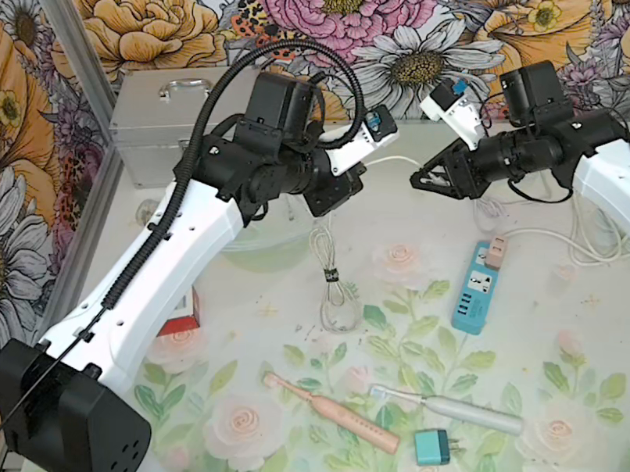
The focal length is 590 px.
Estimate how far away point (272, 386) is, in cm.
88.0
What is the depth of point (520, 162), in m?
0.714
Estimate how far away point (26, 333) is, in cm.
96.7
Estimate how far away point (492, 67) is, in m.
1.171
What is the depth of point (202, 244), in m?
0.511
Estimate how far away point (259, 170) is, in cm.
54.6
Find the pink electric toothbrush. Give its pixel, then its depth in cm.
(374, 432), 82.6 cm
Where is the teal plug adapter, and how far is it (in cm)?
(432, 446), 81.3 cm
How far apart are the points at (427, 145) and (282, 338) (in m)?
0.397
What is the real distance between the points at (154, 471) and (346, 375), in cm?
37.3
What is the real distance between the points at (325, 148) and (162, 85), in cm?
52.9
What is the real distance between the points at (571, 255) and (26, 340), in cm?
92.0
